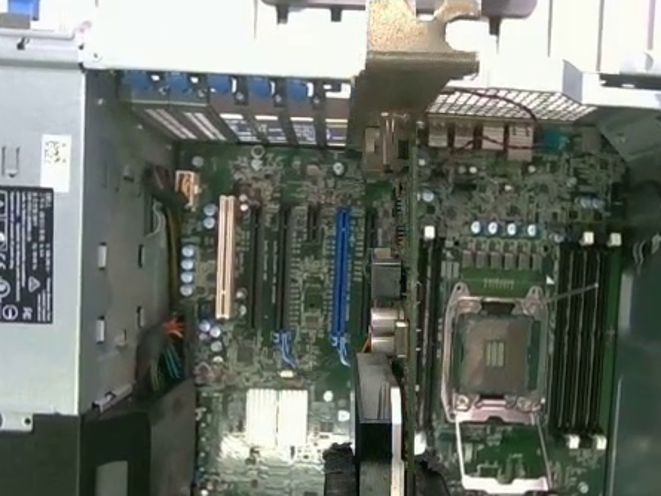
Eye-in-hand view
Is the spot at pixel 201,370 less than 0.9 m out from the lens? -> yes
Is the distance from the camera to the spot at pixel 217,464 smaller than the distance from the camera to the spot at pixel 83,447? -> no
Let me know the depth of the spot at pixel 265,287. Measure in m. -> 0.421 m
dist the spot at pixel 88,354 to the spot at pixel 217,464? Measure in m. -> 0.172 m
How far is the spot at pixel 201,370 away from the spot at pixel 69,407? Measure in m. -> 0.147 m
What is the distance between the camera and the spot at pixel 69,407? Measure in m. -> 0.278 m
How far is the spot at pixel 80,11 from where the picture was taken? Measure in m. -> 0.306 m
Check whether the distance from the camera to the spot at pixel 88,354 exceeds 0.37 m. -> no
